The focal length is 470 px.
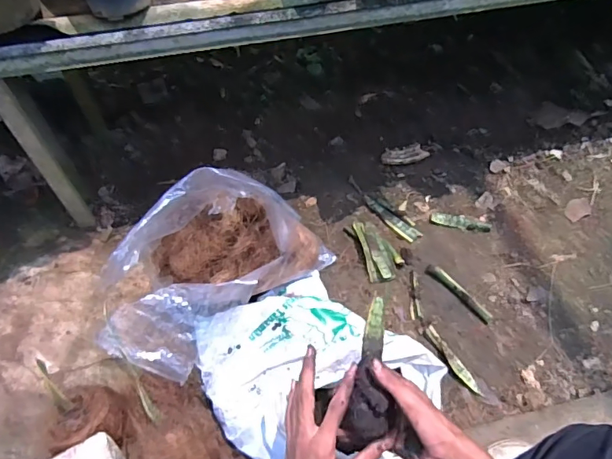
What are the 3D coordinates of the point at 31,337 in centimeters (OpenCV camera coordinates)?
(-51.2, 20.1, 88.4)

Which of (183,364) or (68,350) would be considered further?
(68,350)

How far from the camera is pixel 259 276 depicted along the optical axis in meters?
0.811

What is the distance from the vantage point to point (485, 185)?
1090 mm

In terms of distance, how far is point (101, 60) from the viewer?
0.793 meters

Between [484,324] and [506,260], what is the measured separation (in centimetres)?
16.3

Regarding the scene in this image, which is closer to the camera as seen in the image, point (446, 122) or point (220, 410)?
point (220, 410)

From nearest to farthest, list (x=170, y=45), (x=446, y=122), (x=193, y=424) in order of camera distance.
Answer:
(x=193, y=424), (x=170, y=45), (x=446, y=122)

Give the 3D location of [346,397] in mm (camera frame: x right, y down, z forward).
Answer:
(46, 190, 539)

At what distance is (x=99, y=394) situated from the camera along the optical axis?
28.63 inches

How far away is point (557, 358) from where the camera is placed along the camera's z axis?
0.824 m

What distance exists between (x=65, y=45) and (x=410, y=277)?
726mm

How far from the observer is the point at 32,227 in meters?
1.079

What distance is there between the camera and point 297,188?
1.118 m

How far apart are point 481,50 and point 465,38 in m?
0.066

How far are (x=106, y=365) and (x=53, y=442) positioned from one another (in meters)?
0.174

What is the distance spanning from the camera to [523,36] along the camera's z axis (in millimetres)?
1431

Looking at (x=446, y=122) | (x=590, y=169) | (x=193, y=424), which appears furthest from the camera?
(x=446, y=122)

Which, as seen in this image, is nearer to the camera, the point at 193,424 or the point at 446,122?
the point at 193,424

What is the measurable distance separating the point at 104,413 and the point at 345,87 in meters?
1.016

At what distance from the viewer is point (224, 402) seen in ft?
2.443

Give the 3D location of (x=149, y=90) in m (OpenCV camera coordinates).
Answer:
(-0.459, -0.408, 1.397)

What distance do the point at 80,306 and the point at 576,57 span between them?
1.474m
